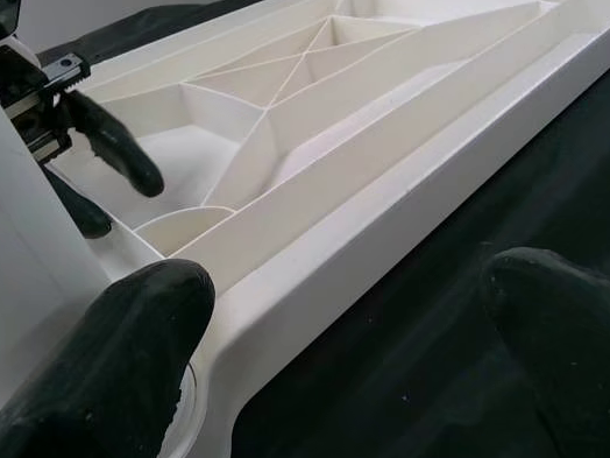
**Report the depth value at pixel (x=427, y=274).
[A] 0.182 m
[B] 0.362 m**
[A]

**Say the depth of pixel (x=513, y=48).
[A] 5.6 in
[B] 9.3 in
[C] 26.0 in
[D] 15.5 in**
[B]

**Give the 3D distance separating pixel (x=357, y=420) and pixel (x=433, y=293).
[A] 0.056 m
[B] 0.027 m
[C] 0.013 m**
[A]

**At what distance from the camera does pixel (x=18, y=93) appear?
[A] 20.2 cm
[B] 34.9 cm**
[A]

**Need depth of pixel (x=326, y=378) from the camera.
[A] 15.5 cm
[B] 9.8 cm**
[A]

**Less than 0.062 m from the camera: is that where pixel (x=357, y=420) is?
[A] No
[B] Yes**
[A]

